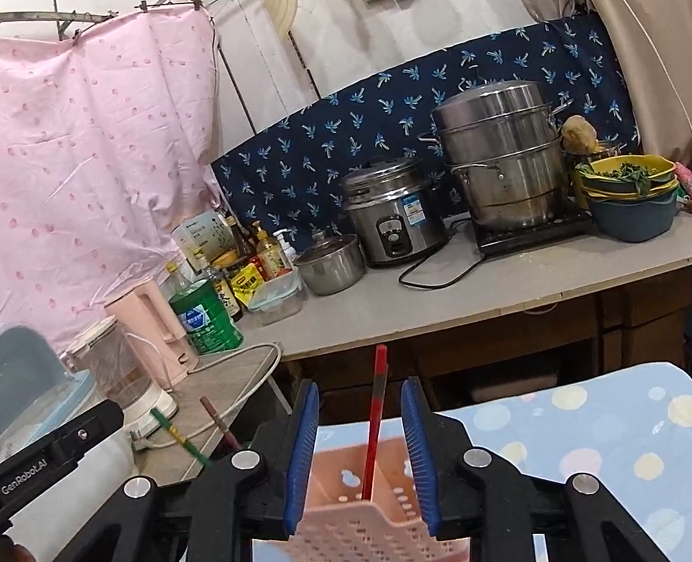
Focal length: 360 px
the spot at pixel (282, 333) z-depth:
85.1 cm
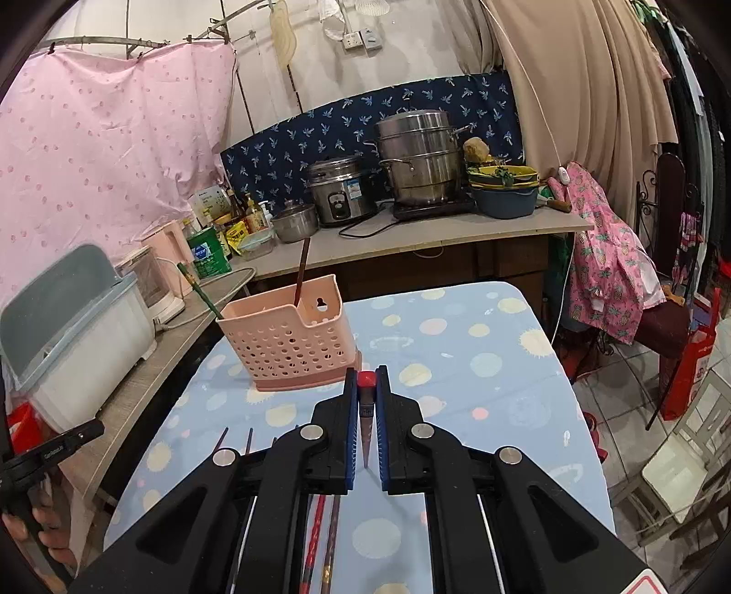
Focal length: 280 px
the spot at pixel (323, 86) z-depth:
104.8 cm
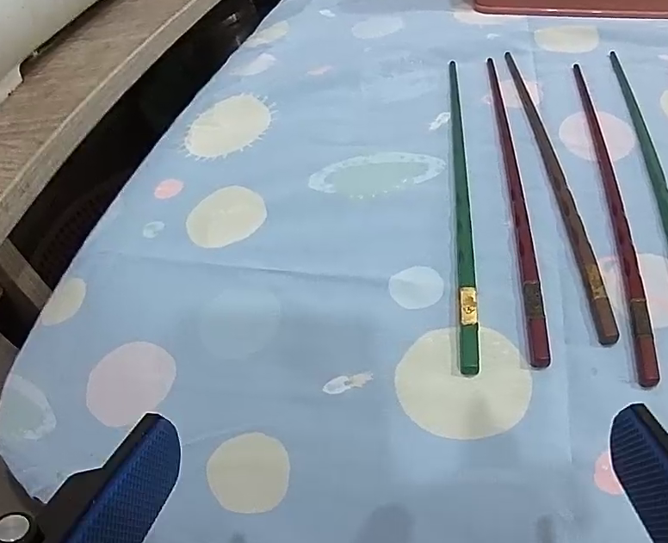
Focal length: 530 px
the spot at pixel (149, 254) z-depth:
29.0 cm
